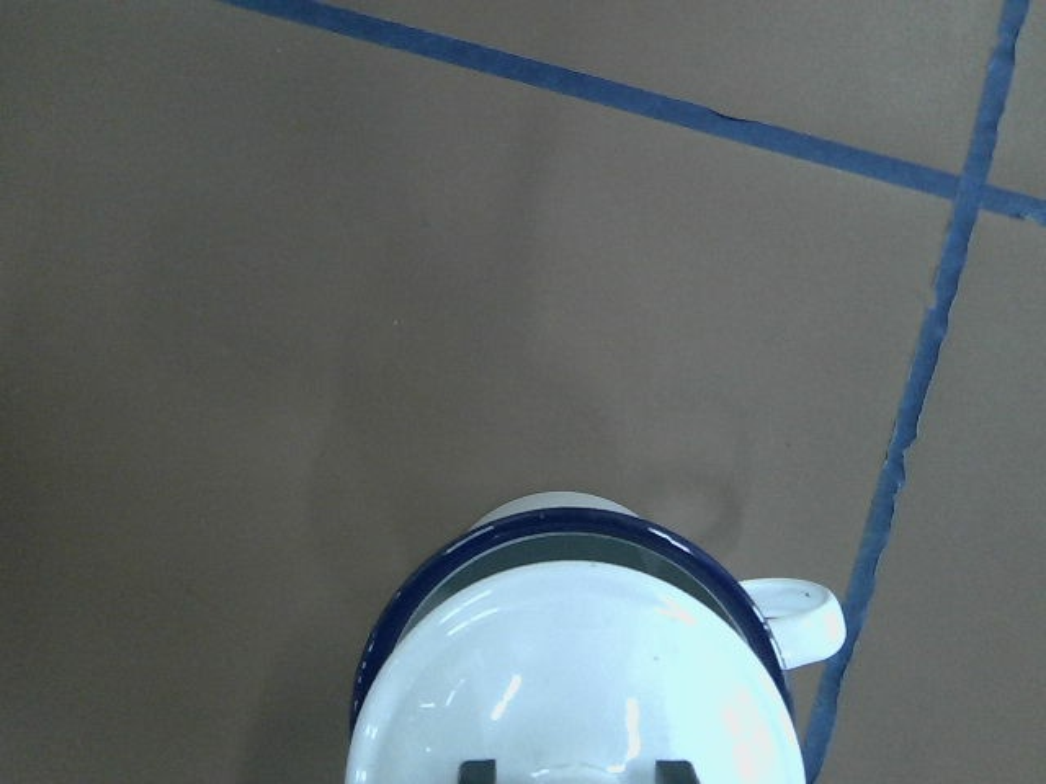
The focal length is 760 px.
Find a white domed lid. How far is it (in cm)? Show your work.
Location: (572, 686)
Edge pixels: (378, 672), (767, 672)
Size in the image = 767 - 378 = 389 px
Real size ≈ 8.3 cm
Depth = focal length * real size / size in the image = 760 * 8.3 / 389 = 16.2 cm
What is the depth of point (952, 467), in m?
0.29
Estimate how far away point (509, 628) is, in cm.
15.5
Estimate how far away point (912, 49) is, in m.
0.29
